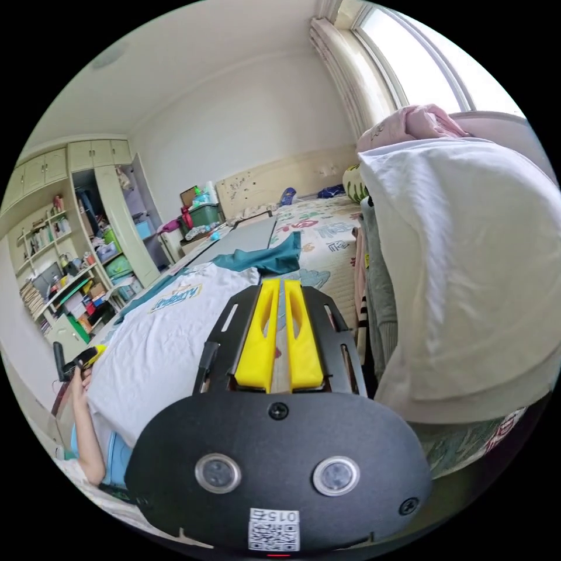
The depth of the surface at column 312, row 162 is 7.1ft.
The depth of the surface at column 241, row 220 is 6.9ft.
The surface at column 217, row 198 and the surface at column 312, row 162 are 5.5ft apart.
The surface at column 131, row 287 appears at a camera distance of 7.4ft.
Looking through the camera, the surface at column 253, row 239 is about 3.1ft away.
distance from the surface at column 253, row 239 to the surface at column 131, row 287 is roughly 9.2ft
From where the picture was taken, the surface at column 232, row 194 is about 8.0ft away.
